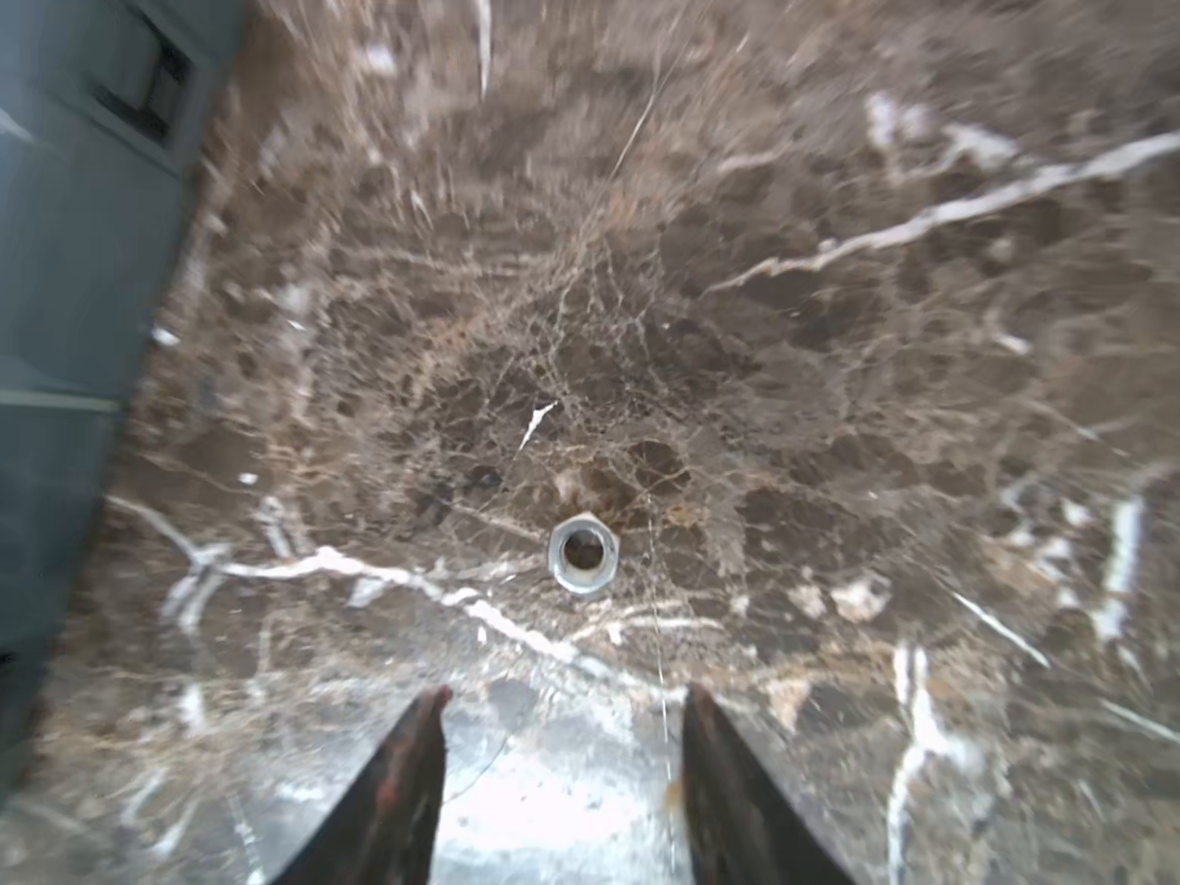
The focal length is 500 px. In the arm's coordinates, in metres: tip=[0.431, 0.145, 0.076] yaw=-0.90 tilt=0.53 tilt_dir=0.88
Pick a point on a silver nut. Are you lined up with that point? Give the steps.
Silver nut: pixel (585, 542)
Where the gripper would land: (587, 620)
Error right in the picture ~ -0.001 m
Error up in the picture ~ 0.023 m
Picture right, in the arm's axes = (cos(yaw), sin(yaw)) = (cos(-0.90), sin(-0.90)) = (0.622, -0.783)
Picture up, in the arm's axes = (-sin(yaw), cos(yaw)) = (0.783, 0.622)
Move = error right * picture right + error up * picture up = -0.001 * (0.622, -0.783) + 0.023 * (0.783, 0.622) = (0.017, 0.015) m
Goal = tip + move = (0.431, 0.145) + (0.017, 0.015) = (0.448, 0.160) m
Length of the move = sqrt(0.017**2 + 0.015**2) = 0.023 m
Lined up (within 0.02 m)? 0.023 >= 0.02, so no
